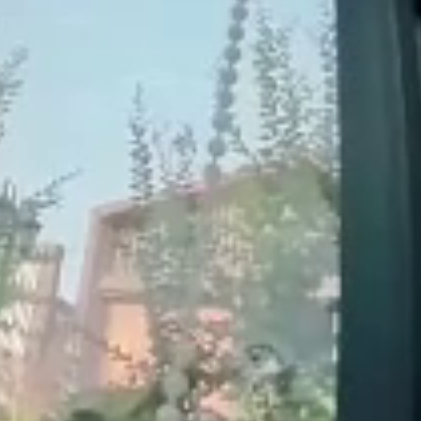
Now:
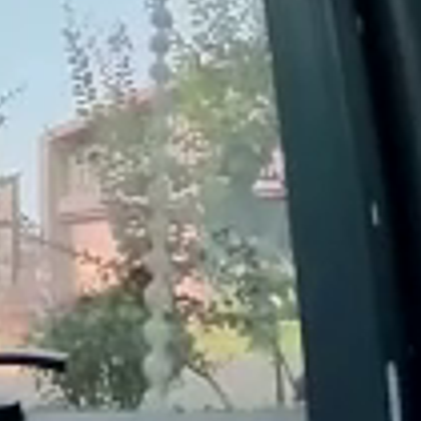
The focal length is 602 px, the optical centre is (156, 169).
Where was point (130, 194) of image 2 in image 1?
[170, 299]
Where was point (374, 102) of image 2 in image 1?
out of view
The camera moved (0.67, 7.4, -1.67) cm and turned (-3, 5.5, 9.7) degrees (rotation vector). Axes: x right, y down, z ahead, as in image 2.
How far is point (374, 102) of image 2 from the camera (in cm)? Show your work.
Match in image 1: out of view, so can't triangulate
Estimated depth ≈ 23.9 cm
